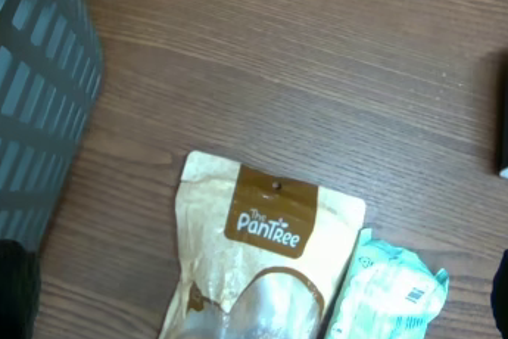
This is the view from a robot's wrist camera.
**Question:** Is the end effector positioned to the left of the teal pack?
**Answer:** yes

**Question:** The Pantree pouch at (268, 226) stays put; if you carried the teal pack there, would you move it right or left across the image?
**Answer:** left

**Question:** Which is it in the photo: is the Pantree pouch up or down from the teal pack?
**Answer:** up

